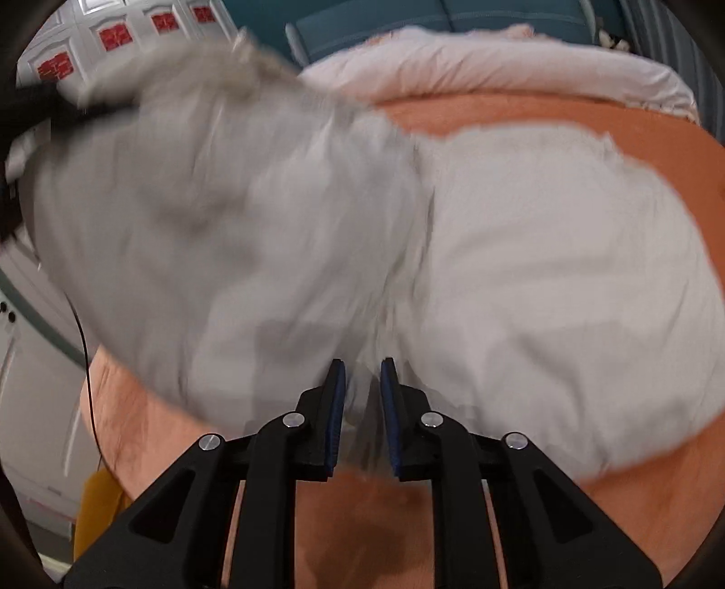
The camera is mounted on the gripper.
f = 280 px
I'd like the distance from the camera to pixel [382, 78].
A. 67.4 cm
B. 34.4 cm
A
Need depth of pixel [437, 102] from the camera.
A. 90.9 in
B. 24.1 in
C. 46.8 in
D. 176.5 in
B
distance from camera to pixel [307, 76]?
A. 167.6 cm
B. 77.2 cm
B
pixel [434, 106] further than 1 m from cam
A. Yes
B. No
B
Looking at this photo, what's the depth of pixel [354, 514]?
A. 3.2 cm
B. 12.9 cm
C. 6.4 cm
B
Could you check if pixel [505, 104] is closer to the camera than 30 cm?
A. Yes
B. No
B
